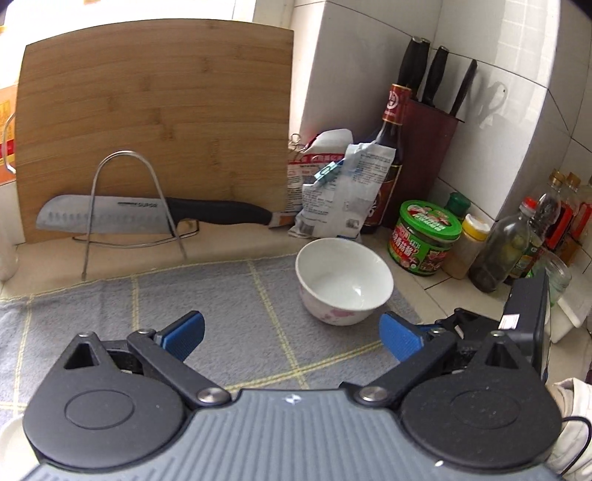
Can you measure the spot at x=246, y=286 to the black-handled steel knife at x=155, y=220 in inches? 5.1 in
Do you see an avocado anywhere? no
